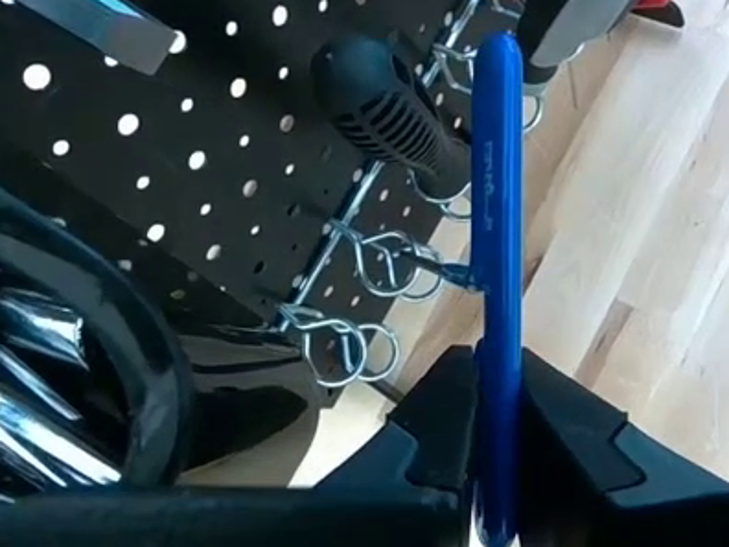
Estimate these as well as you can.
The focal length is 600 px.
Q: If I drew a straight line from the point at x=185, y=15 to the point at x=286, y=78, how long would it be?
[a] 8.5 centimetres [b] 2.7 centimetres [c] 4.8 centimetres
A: [c]
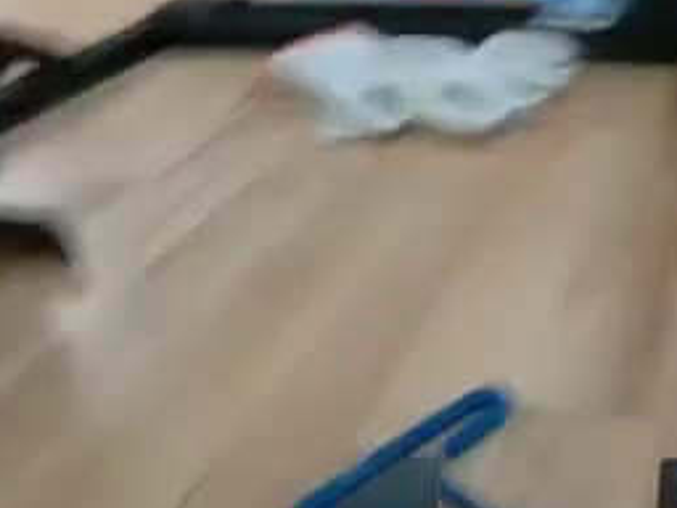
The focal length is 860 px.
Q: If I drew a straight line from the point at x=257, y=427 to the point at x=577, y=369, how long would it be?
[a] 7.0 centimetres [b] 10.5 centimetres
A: [b]
